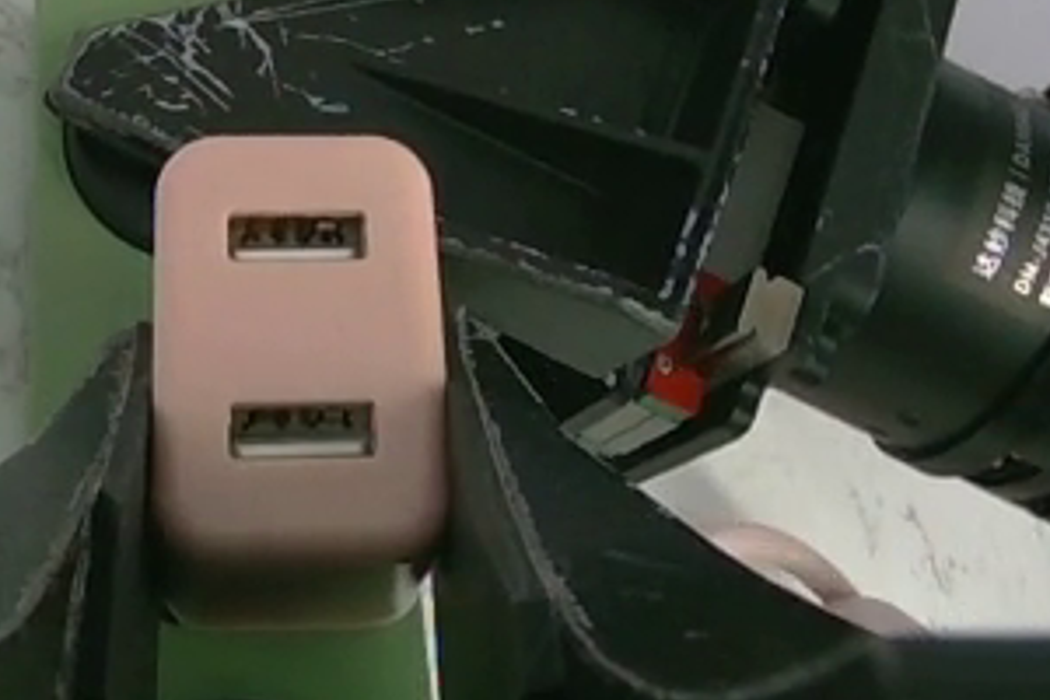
Q1. Quick check: the pink plug at (295,281) wider than 1 cm?
1: No
2: Yes
A1. 2

Q2. what depth is the pink plug at (295,281) at
1: 17.8 cm
2: 12.2 cm
A2. 2

Q3. What's the end-to-end length of the pink plug at (295,281)?
1: 2.3 cm
2: 4.5 cm
A3. 2

